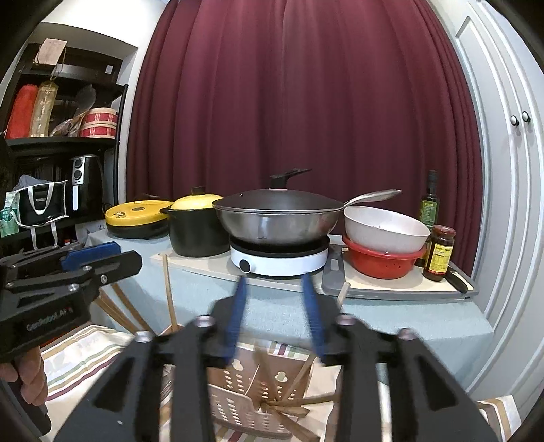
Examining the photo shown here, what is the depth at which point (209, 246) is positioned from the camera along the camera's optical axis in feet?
1.93

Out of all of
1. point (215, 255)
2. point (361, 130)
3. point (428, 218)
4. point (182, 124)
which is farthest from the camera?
point (182, 124)

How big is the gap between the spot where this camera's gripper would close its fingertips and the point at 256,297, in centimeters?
32.4

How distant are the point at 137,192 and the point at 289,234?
1071mm

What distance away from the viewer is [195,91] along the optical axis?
85.4 cm

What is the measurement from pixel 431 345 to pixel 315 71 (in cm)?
99.0

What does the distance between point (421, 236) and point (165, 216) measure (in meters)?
0.80

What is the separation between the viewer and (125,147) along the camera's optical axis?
93.7 centimetres

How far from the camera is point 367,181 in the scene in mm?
769

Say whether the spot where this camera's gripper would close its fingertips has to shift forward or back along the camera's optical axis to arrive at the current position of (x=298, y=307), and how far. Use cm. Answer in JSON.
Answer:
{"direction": "forward", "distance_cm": 26.9}

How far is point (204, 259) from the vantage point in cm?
57.2

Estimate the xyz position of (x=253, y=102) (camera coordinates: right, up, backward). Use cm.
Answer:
(-9.5, 57.9, -81.9)

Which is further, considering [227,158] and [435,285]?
[227,158]

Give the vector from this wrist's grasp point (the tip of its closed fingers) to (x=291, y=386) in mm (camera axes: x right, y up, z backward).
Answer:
(18, -143, -59)

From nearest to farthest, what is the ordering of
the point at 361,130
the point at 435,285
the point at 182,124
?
the point at 435,285
the point at 361,130
the point at 182,124

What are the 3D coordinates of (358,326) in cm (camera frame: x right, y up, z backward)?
(3.4, -3.9, -7.2)

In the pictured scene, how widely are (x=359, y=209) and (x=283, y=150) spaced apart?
43.1 cm

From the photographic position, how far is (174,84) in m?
0.90

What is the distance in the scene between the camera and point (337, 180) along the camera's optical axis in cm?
80.8

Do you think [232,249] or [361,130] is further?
[361,130]

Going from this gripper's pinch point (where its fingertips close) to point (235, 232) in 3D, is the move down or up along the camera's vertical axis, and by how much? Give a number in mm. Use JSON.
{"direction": "up", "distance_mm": 30}

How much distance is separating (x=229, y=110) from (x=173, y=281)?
789 mm

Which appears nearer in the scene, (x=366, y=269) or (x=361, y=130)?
(x=366, y=269)

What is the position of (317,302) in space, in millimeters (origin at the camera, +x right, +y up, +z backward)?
(21, -35, -95)

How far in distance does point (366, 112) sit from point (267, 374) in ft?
2.95

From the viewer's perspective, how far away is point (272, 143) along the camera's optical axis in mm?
856

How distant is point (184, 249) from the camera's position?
57.7 centimetres
